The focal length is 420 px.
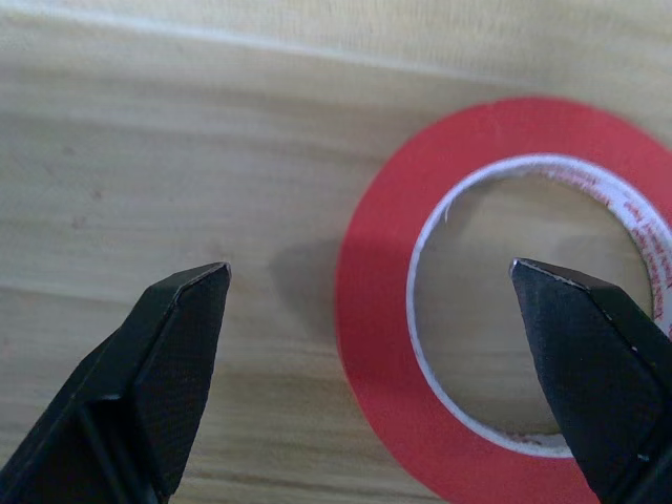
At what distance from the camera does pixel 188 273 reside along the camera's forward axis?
9.0cm

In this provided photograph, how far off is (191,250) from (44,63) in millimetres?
69

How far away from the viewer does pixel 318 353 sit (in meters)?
0.112

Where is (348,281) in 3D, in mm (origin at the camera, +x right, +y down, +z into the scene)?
(5, 8, 110)

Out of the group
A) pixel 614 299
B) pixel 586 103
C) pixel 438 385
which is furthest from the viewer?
pixel 586 103

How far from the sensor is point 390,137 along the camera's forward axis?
12.3 cm

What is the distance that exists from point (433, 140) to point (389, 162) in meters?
0.015

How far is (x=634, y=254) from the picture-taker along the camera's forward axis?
12.7cm

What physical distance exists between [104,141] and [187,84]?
1.13 inches

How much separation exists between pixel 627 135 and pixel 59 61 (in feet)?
0.554

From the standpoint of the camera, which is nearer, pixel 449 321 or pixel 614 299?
pixel 614 299

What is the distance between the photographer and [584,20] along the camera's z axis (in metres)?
0.134

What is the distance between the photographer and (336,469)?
10.8 cm

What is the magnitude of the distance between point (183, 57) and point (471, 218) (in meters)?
0.097

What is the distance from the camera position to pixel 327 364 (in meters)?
0.111

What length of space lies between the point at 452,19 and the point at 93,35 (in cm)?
10.8

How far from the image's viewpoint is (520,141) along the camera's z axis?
121 millimetres

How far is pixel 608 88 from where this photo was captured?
5.15 inches

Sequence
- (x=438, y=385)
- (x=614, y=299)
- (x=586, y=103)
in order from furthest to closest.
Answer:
1. (x=586, y=103)
2. (x=438, y=385)
3. (x=614, y=299)

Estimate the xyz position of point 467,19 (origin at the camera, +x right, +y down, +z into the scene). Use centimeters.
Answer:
(4.4, -7.4, 13.1)

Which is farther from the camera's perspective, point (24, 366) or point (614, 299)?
point (24, 366)

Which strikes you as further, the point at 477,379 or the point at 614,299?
the point at 477,379

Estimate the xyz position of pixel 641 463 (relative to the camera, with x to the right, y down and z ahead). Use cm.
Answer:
(4.6, 3.2, 6.1)
